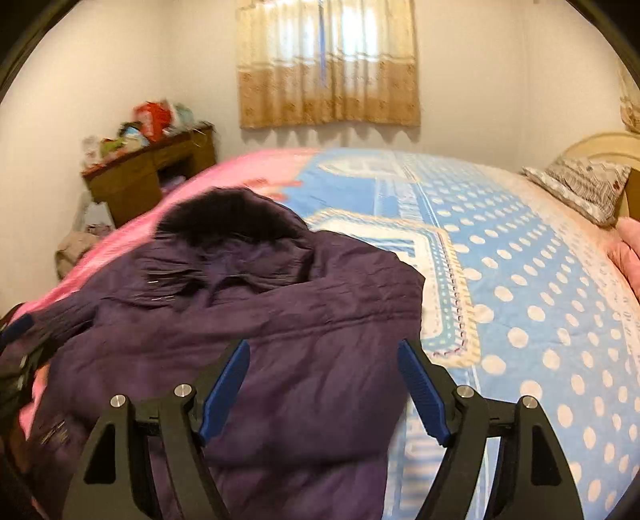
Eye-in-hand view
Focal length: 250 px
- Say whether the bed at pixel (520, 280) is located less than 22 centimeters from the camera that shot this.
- no
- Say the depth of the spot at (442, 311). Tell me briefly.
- Roughly 25.7 centimeters.
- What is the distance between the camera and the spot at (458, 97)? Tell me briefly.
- 123.5 centimeters, roughly.
